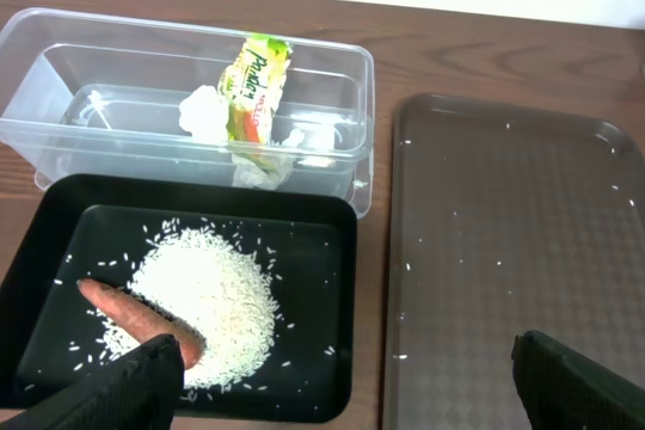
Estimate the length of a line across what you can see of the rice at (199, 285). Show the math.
Physical size ~ 15.0 cm
Endpoints: (169, 234), (251, 373)
Apparent size = sqrt((251 - 169)**2 + (373 - 234)**2) = 161 px
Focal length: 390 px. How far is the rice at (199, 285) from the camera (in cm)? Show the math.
Depth = focal length * physical size / apparent size = 390 * 15.0 / 161 = 36.3 cm
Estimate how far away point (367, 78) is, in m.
0.35
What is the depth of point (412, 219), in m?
0.40
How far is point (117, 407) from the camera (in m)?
0.07
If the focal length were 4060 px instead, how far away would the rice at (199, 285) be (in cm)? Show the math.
Depth = focal length * physical size / apparent size = 4060 * 15.0 / 161 = 378.3 cm
